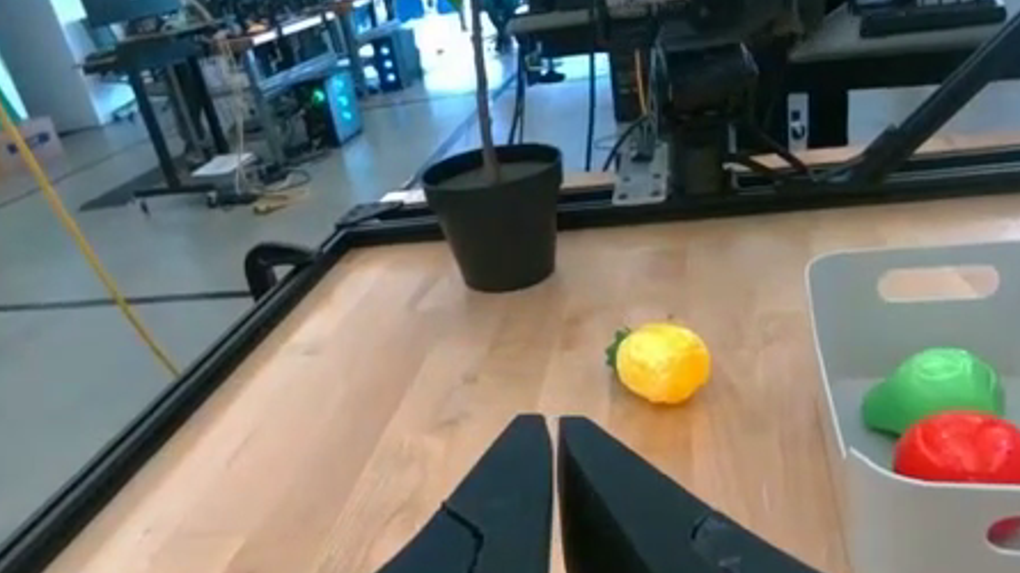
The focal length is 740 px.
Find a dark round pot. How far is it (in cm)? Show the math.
Location: (496, 216)
Edge pixels: (441, 226), (555, 212)
Span in the image = √((555 − 441)² + (226 − 212)²) = 115 px
True span ≈ 9.4 cm
Distance from the camera = focal length × true span / span in the image = 740 × 9.4 / 115 = 60.5 cm
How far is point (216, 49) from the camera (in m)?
4.112
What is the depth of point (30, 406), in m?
2.496
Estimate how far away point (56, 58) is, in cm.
551.6
